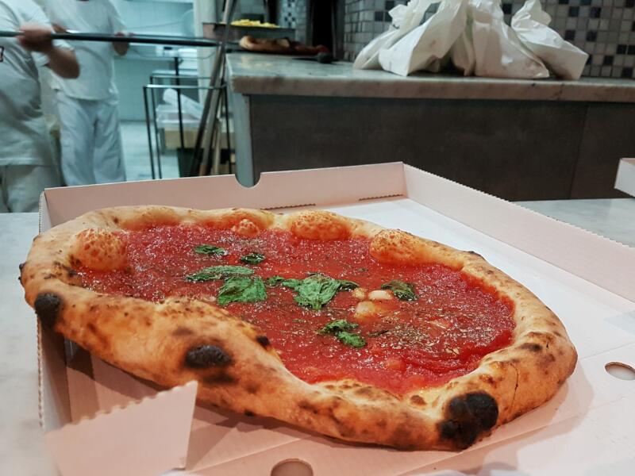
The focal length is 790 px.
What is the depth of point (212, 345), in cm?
39.2
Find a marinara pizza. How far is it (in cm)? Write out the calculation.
Position in the image: (302, 321)
Endpoints: (25, 266), (572, 369)
Size in pixels = sqrt((572 - 25)^2 + (369 - 266)^2) = 557 px
Actual size ≈ 31.0 cm
Distance = focal length * actual size / size in pixels = 790 * 31.0 / 557 = 44.0 cm
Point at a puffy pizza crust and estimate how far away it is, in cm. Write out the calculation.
Position in the image: (251, 353)
Endpoints: (21, 278), (556, 389)
Size in pixels = sqrt((556 - 21)^2 + (389 - 278)^2) = 546 px
Actual size ≈ 28.0 cm
Distance = focal length * actual size / size in pixels = 790 * 28.0 / 546 = 40.5 cm
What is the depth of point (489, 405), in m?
0.392
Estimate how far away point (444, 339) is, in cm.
43.8
